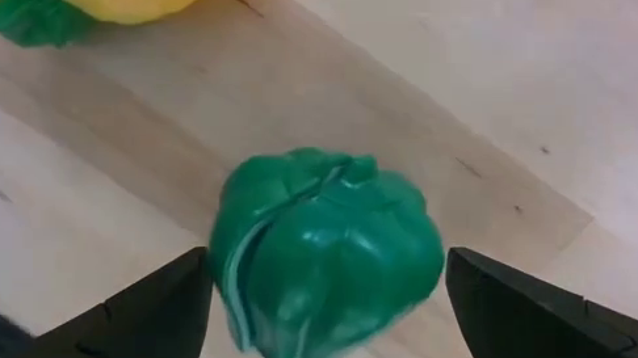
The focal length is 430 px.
The left-right offset of the dark green toy pepper at (324, 264) with respect to the end effector is 0.5 cm to the left.
The dark green toy pepper at (324, 264) lies at roughly 8.7 cm from the camera.
On the wrist cam picture, the dark green toy pepper at (324, 264) is away from where the fingers aim, vertically, by 1.2 cm up.
